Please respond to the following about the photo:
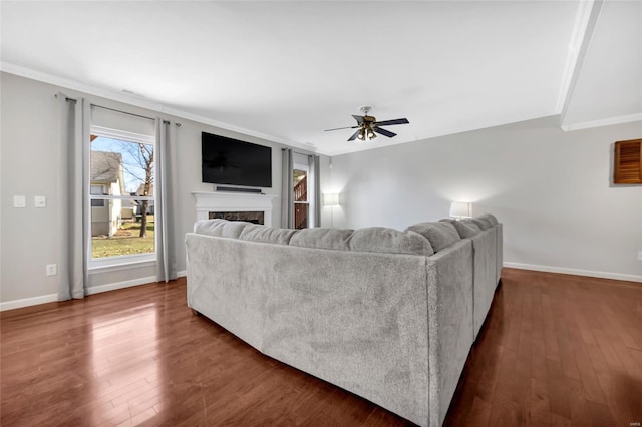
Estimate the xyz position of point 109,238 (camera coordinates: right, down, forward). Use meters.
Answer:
(-2.74, 0.32, 3.32)

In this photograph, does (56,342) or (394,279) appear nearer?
(394,279)

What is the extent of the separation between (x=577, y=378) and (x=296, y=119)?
408 cm

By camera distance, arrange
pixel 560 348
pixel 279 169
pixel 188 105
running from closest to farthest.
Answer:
pixel 560 348
pixel 188 105
pixel 279 169

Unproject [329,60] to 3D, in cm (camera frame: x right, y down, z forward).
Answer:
(8, -151, 253)

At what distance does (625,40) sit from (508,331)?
248 centimetres

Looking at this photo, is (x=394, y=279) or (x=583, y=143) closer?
(x=394, y=279)

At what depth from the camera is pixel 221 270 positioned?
76.2 inches

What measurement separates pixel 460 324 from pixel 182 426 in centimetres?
140

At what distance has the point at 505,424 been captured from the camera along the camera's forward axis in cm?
112

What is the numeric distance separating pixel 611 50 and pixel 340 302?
3091 mm

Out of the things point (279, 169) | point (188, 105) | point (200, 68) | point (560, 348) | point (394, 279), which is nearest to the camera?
point (394, 279)

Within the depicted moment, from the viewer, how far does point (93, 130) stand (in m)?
3.12

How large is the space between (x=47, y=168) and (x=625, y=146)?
22.8ft

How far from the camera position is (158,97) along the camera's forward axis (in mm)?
3324

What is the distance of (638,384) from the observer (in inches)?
54.0

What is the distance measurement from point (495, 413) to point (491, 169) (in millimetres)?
4083

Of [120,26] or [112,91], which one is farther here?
[112,91]

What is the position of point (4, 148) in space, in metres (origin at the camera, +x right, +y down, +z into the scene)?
(-3.11, -0.64, 2.52)

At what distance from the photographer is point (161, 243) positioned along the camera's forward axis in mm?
3559

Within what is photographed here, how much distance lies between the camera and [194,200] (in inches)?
157

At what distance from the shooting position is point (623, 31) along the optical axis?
1.94 m

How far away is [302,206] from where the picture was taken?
241 inches
